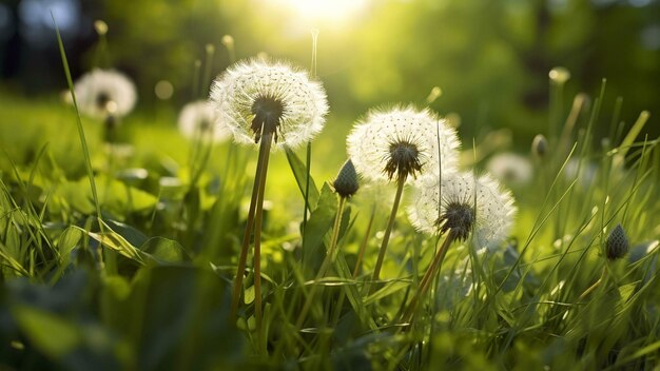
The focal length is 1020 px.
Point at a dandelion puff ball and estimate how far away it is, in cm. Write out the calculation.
Position in the image: (269, 92)
Endpoints: (211, 89), (326, 113)
Size in pixels = √((326 − 211)² + (113 − 89)²) = 117 px
Real size ≈ 4.6 cm
Depth = focal length × real size ÷ size in pixels = 1020 × 4.6 ÷ 117 = 40.1 cm
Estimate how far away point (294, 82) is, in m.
0.399
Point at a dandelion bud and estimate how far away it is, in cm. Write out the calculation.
Position in the image: (346, 180)
Endpoints: (344, 196), (349, 158)
Size in pixels = √((349 − 344)² + (196 − 158)²) = 38 px
Real size ≈ 1.5 cm
Depth = focal length × real size ÷ size in pixels = 1020 × 1.5 ÷ 38 = 40.3 cm
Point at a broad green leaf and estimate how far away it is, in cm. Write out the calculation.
Position in the image: (303, 177)
Endpoints: (287, 148), (315, 204)
Size in pixels = √((315 − 287)² + (204 − 148)²) = 63 px
Real size ≈ 2.6 cm
Depth = focal length × real size ÷ size in pixels = 1020 × 2.6 ÷ 63 = 42.1 cm
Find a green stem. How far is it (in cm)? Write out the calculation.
Position in the image: (258, 232)
Endpoints: (258, 331), (265, 135)
Size in pixels = √((265 − 258)² + (331 − 135)²) = 196 px
Real size ≈ 7.2 cm
Depth = focal length × real size ÷ size in pixels = 1020 × 7.2 ÷ 196 = 37.5 cm
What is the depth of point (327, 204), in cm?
38.3
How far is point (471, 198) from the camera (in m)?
0.402
